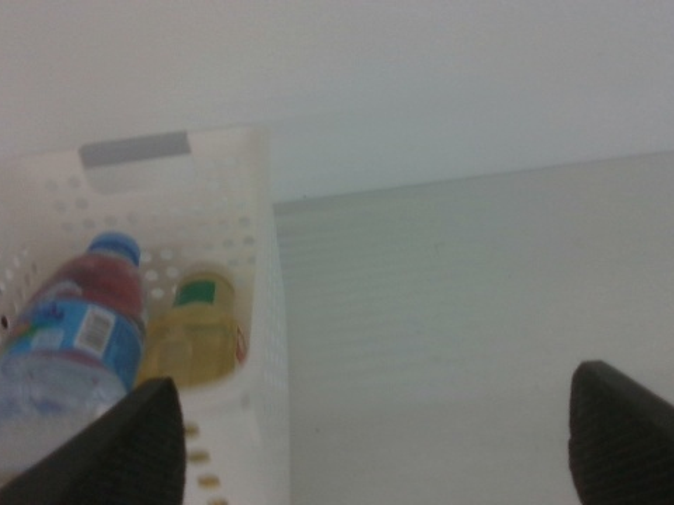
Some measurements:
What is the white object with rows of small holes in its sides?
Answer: It is a plastic basket.
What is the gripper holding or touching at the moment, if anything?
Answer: nothing
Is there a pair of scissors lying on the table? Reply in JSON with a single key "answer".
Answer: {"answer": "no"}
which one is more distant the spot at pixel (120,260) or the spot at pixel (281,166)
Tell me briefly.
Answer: Probably the spot at pixel (281,166).
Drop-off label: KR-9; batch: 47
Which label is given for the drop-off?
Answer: KR-9
